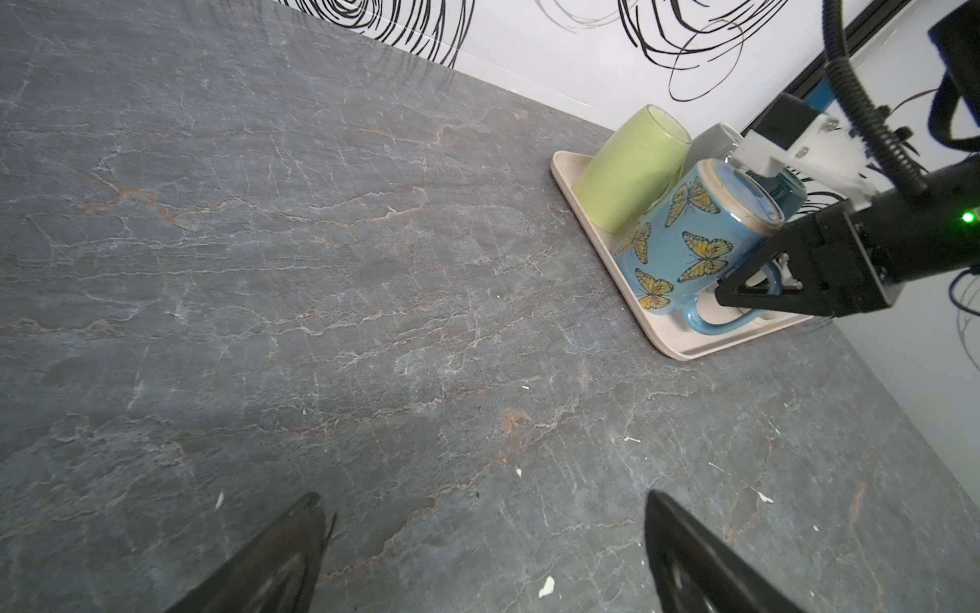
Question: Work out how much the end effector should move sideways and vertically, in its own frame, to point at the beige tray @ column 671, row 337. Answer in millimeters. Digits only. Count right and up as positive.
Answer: (184, -88)

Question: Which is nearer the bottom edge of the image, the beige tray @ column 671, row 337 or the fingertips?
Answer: the fingertips

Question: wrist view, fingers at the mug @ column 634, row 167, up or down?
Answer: up

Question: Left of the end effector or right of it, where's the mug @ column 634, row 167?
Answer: right

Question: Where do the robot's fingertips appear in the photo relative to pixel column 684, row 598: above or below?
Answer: above

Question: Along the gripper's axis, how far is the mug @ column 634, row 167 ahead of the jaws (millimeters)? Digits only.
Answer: 303

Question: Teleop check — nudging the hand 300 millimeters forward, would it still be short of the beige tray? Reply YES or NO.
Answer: NO

